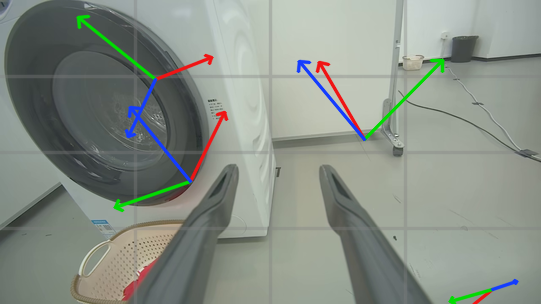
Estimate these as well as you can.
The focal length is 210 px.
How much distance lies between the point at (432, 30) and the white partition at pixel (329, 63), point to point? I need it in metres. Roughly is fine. roughly 2.25 metres
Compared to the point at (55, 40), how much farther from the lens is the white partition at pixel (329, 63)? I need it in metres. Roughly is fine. roughly 0.50 metres
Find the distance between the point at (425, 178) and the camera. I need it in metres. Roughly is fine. roughly 0.76 metres
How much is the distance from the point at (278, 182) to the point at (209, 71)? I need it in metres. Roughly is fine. roughly 0.59 metres
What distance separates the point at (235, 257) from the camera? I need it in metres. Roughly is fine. roughly 0.60 metres
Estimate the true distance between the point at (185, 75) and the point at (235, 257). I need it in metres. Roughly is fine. roughly 0.50 metres
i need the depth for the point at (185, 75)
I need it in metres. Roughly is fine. roughly 0.38 metres
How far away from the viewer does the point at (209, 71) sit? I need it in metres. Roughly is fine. roughly 0.39 metres
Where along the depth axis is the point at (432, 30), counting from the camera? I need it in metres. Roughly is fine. roughly 2.21 metres
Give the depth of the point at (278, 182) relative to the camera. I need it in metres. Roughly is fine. roughly 0.88 metres
